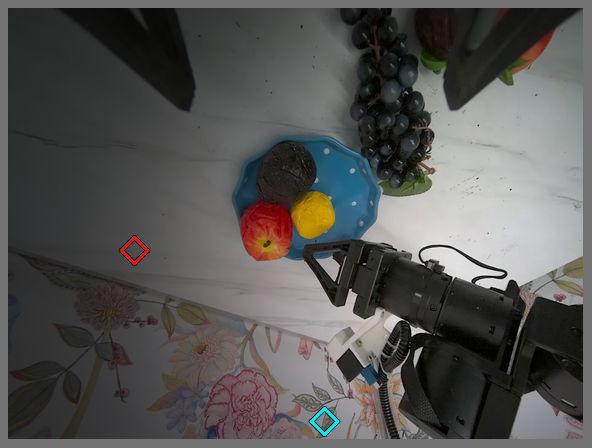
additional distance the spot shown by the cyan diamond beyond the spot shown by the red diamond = 16.5 centimeters
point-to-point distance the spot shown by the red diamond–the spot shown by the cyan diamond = 55.0 centimeters
